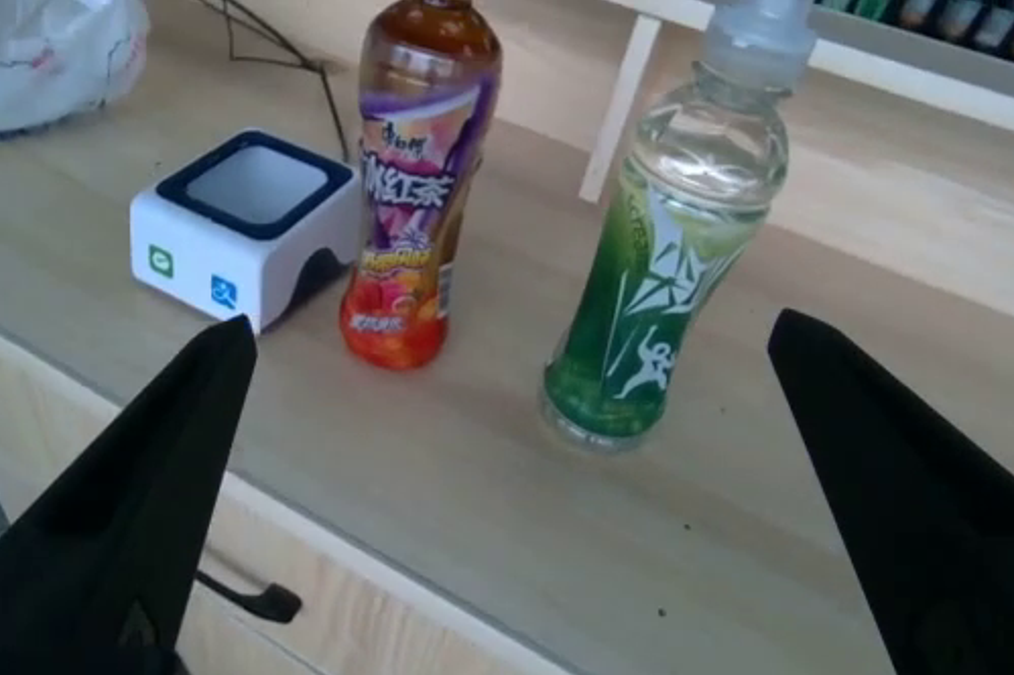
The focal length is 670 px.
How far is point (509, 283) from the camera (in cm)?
47.2
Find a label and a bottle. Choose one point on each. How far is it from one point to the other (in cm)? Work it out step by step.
Label: pixel (423, 135), depth ≈ 28.4 cm
Bottle: pixel (704, 169), depth ≈ 24.8 cm
Gap across the image ≈ 11.0 cm
Depth gap = 28.4 − 24.8 = 3.6 cm
Distance = √(gap across the image² + depth gap²) = √(11.0² + 3.6²) = 11.6 cm
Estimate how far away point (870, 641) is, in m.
0.311
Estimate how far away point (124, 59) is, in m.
0.537
